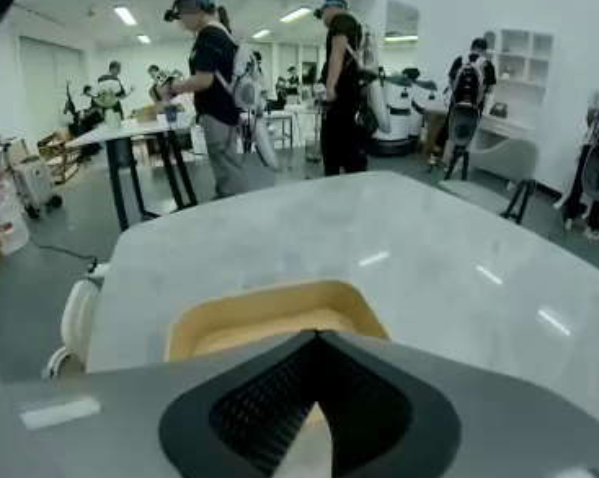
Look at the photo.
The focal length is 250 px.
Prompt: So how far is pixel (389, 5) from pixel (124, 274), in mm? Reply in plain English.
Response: About 4565 millimeters, straight-line.

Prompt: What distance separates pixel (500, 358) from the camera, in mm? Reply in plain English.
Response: Close to 193 millimeters.

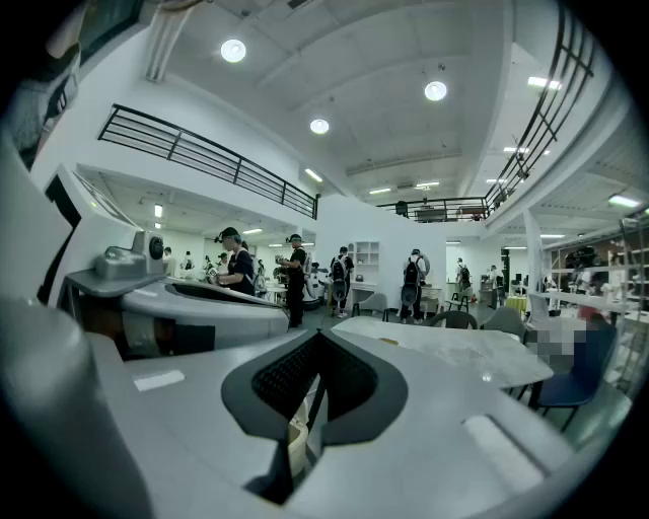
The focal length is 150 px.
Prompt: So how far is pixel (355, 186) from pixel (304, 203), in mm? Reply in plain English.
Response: About 3777 millimeters, straight-line.

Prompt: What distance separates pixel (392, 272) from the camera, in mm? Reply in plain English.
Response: Close to 3619 millimeters.

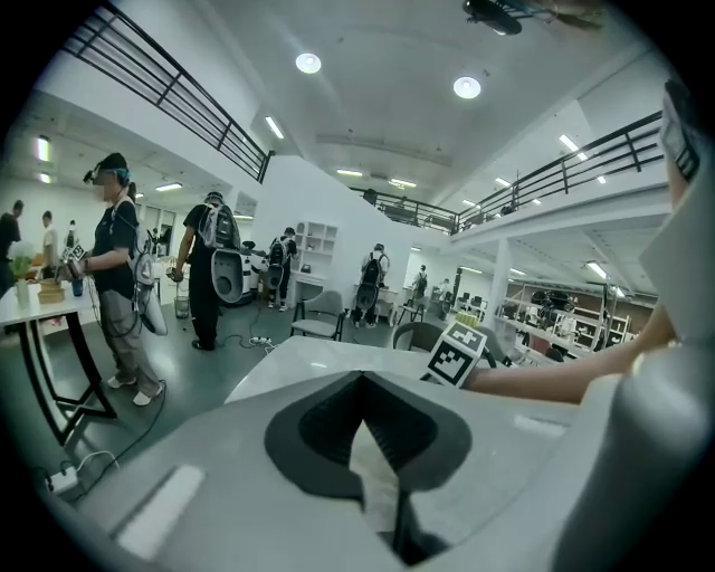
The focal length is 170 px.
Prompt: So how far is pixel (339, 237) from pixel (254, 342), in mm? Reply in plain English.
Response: About 2547 millimeters, straight-line.

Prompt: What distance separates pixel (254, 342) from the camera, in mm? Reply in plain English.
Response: Close to 1755 millimeters.

